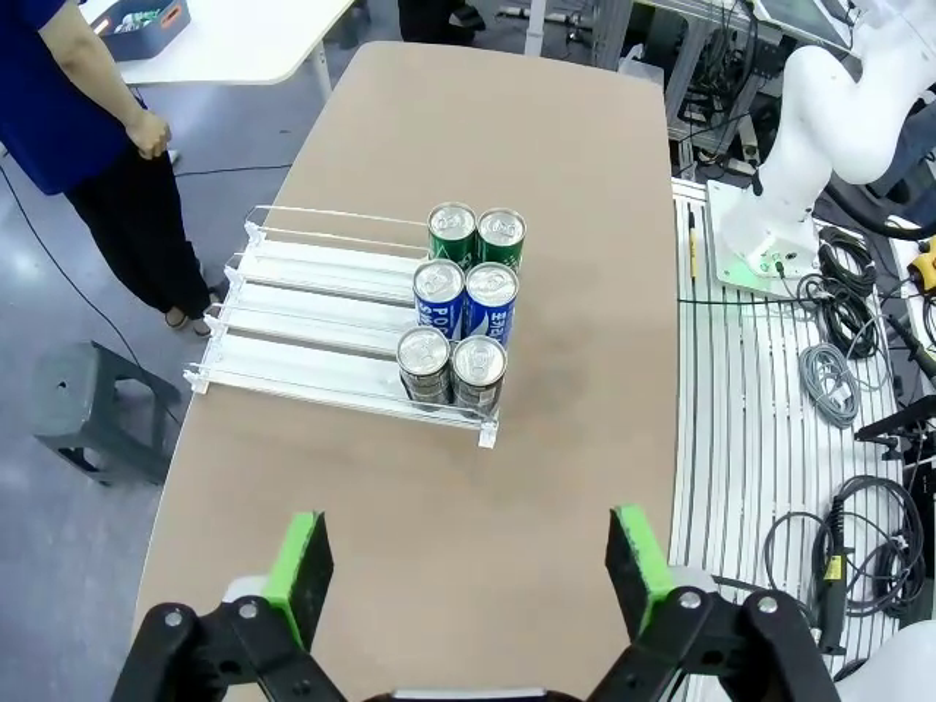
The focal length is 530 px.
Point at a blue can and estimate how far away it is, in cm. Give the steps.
Location: (440, 278)
Edges: (416, 299), (462, 299)
Size in pixels = 462 - 416 = 46 px
Actual size: about 4.6 cm
Distance = focal length * actual size / size in pixels = 530 * 4.6 / 46 = 53.0 cm
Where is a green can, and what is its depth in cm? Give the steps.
Location: (502, 227)
Edges: (479, 235), (522, 242)
Size in pixels = sqrt((522 - 479)^2 + (242 - 235)^2) = 44 px
Actual size: about 4.6 cm
Distance = focal length * actual size / size in pixels = 530 * 4.6 / 44 = 55.4 cm
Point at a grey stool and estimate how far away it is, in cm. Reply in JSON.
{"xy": [76, 380], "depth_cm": 108.1}
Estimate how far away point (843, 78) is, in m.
0.541
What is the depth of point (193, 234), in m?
1.778
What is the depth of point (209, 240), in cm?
176.9
